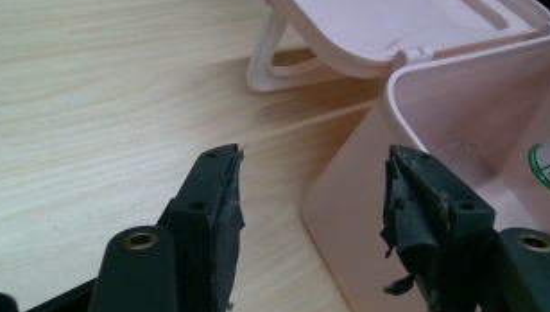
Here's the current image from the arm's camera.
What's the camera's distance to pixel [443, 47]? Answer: ~21.4 cm
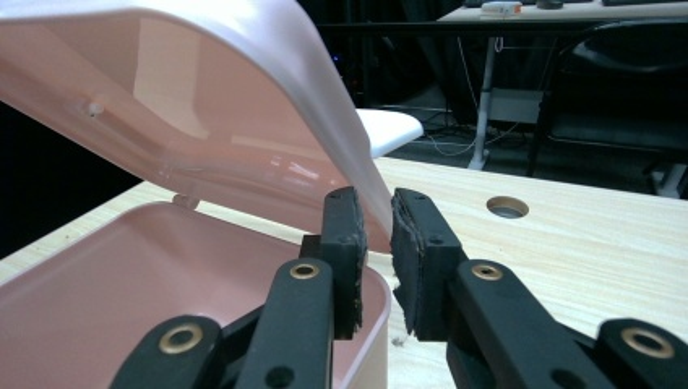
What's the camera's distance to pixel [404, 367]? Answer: ~27.6 cm
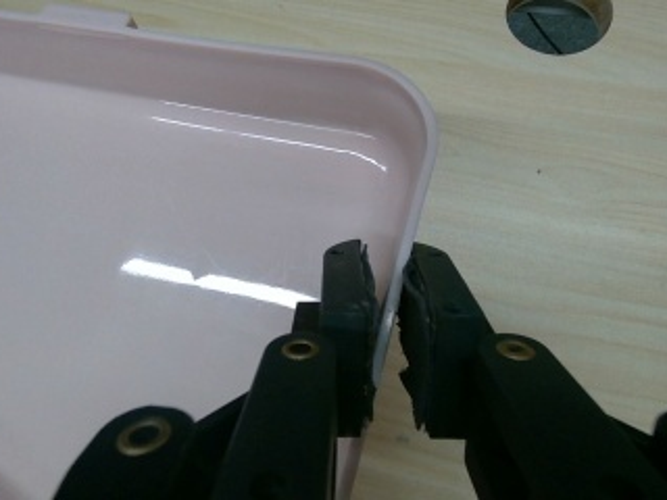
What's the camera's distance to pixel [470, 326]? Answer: ~7.5 cm
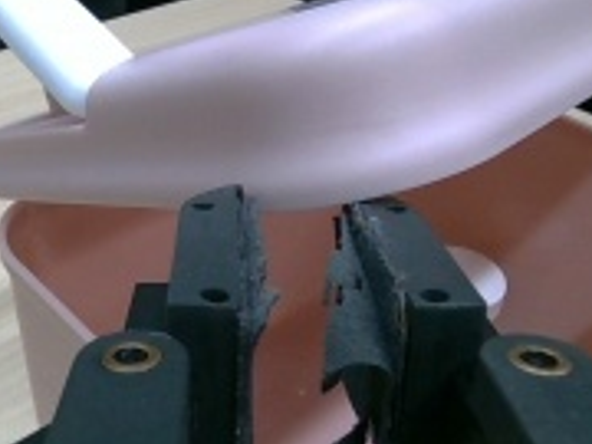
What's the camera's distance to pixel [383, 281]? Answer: ~8.4 cm
